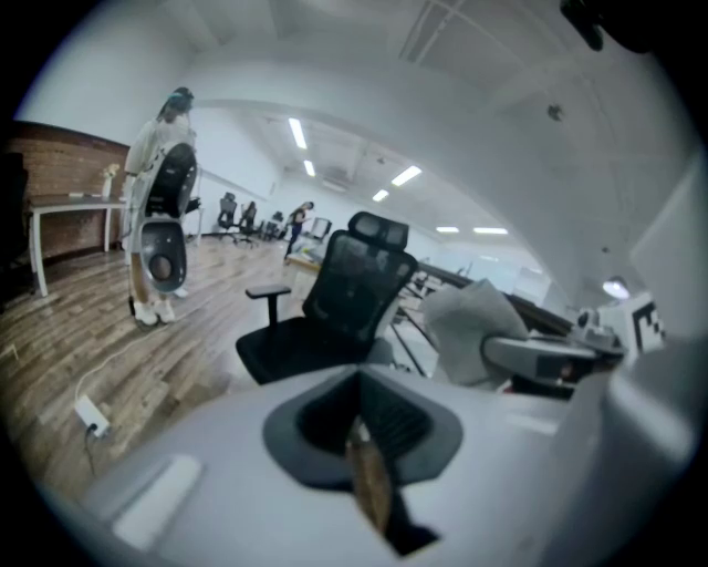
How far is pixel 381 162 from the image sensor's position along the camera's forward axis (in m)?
3.090

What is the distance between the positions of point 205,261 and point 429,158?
10.869 ft

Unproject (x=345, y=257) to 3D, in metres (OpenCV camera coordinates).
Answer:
(-0.051, -0.149, 0.896)

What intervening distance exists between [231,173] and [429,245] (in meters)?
6.464

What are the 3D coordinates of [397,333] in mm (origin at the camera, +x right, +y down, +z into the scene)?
(329, 381, 1236)

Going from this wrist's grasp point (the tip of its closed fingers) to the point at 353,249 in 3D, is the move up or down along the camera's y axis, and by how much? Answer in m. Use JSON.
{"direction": "up", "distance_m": 0.244}

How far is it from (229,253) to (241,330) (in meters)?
2.442

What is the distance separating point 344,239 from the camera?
91.3cm

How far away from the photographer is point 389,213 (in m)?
5.704

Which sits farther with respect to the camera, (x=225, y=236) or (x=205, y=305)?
(x=225, y=236)

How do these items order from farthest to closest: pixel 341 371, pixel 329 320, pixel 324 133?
pixel 324 133 → pixel 329 320 → pixel 341 371

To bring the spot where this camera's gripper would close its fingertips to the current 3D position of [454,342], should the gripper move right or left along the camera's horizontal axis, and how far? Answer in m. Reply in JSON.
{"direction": "right", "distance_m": 0.093}

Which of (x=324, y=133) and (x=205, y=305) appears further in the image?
(x=324, y=133)

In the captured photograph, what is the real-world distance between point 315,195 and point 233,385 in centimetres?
638.2

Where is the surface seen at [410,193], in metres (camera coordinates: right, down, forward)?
(1.765, -2.899, 4.720)

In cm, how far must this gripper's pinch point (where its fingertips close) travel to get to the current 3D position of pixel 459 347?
10.5

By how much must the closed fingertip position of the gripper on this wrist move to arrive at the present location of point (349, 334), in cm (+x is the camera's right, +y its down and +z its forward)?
(-4.0, 21.4, 74.8)

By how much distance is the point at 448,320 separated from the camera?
0.498 ft

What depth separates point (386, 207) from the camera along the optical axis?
18.632 ft

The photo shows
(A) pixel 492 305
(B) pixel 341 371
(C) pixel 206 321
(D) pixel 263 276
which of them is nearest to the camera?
(B) pixel 341 371

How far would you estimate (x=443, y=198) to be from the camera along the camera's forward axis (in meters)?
4.153

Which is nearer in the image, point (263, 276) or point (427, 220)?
point (263, 276)

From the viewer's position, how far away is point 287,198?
5.638 meters

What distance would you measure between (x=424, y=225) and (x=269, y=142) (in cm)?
571.7

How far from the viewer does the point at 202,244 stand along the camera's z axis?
102.90 inches

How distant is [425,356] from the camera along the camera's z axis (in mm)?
2039

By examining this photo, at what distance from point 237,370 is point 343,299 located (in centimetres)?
82.8
